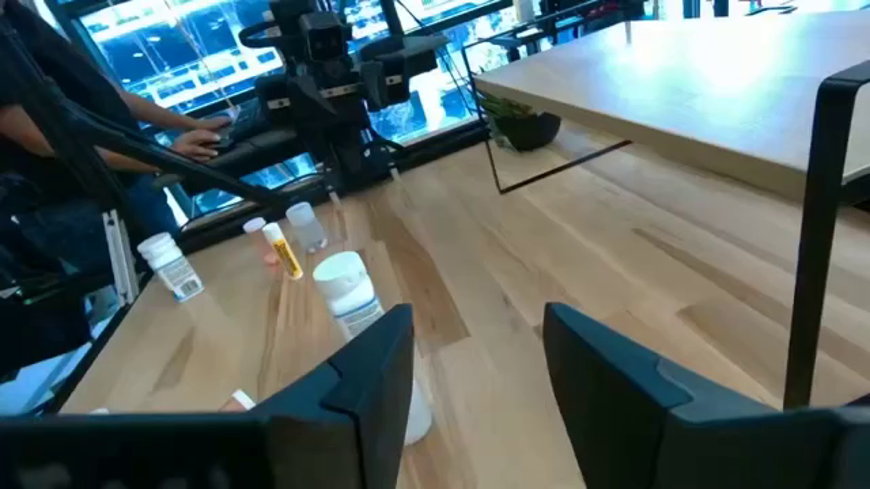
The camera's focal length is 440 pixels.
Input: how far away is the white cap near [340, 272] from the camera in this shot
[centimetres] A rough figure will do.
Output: 34
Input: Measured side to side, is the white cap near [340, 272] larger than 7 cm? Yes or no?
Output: No
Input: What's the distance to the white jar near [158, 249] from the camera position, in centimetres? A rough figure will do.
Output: 54
